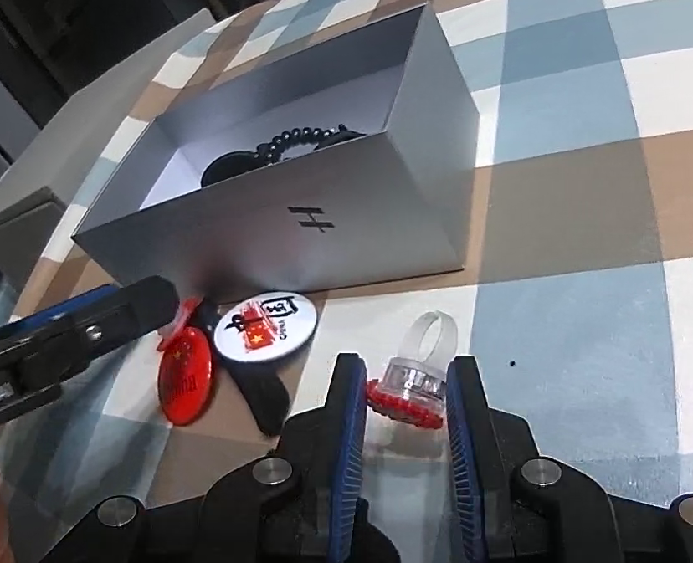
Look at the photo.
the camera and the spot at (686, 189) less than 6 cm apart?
No
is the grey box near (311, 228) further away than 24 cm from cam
No
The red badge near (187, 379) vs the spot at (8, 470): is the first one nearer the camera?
Yes
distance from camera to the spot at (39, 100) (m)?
2.372 m
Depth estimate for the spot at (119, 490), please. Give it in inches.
8.1 in
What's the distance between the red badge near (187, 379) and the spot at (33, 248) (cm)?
52.6 cm
